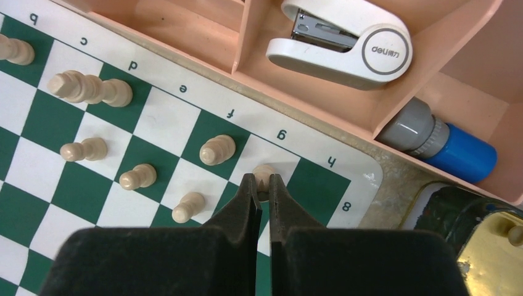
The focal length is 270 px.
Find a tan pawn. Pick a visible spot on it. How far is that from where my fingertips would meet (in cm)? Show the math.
Where the fingertips would meet: pixel (263, 179), depth ≈ 15.0 cm
Tan pawn: pixel (89, 150), depth ≈ 17.4 cm
Ahead = object depth - fingertip depth = 17.4 - 15.0 = 2.4 cm
Right of the fingertips ≈ -11.5 cm
Down from the fingertips ≈ -1.6 cm
Distance = sqrt(ahead^2 + right^2 + down^2) = sqrt(2.4^2 + (-11.5)^2 + (-1.6)^2) = 11.9 cm
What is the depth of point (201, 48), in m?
0.165
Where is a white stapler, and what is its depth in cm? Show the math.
Position in the image: (347, 47)
Opposite edges: (294, 25), (411, 59)
Size in the image = sqrt((411 - 294)^2 + (59 - 25)^2) = 122 px
True size ≈ 5.6 cm
Depth = focal length * true size / size in the image = 270 * 5.6 / 122 = 12.4 cm
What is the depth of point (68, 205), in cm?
19.3
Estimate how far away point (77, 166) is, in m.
0.189
